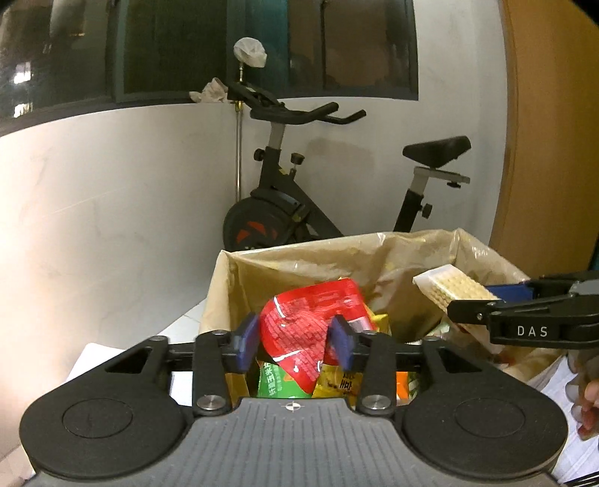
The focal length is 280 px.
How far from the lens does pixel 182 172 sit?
1.122 m

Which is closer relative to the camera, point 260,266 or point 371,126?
point 260,266

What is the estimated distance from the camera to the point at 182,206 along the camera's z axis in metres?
1.159

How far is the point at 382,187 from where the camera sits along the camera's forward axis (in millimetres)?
1196

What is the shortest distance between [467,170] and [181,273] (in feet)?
4.446

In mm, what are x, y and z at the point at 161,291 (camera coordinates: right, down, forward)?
(-605, 166, 1124)

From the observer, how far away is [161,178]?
3.363 feet

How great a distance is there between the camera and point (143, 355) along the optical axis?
81mm

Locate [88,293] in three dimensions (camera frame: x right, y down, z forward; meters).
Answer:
(-0.761, 0.144, 0.790)

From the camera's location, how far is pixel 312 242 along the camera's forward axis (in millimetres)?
289

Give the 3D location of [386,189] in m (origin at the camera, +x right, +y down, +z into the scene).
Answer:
(0.399, -0.289, 1.190)

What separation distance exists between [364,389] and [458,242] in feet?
0.998

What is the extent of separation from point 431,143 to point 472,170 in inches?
14.10

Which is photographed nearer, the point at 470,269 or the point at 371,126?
the point at 470,269

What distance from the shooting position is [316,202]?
1397 mm

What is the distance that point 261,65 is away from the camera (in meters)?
1.263

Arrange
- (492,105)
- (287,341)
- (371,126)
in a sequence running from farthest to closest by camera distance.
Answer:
(371,126), (492,105), (287,341)

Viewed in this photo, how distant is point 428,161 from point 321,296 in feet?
2.725

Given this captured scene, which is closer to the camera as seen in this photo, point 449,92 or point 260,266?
point 260,266

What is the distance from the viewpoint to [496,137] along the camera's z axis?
84.6cm

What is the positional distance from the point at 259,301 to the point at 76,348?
0.963 metres

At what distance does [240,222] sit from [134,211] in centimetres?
49.6

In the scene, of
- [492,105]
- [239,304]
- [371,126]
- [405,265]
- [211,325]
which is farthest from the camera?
[371,126]
